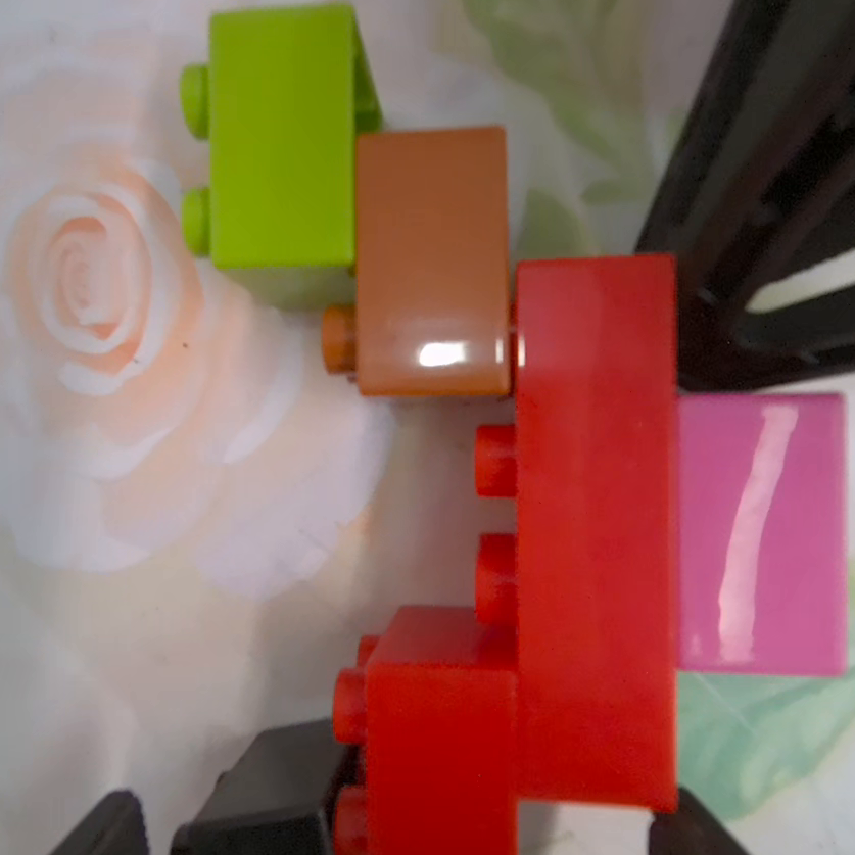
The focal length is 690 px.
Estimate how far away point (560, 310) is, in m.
0.090
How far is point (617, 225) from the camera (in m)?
0.117
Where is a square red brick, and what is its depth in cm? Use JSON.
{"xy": [440, 774], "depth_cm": 9.2}
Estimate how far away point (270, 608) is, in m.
0.126
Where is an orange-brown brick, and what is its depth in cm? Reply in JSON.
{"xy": [431, 265], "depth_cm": 9.3}
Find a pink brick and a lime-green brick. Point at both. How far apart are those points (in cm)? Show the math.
Pink brick: pixel (761, 532), depth: about 9.3 cm
Lime-green brick: pixel (282, 159), depth: about 9.7 cm
Offset in the image plane: about 8.2 cm
Depth offset = 9.7 - 9.3 = 0.4 cm
Straight-line distance = sqrt(offset in the image plane^2 + depth offset^2) = sqrt(8.2^2 + 0.4^2) = 8.2 cm
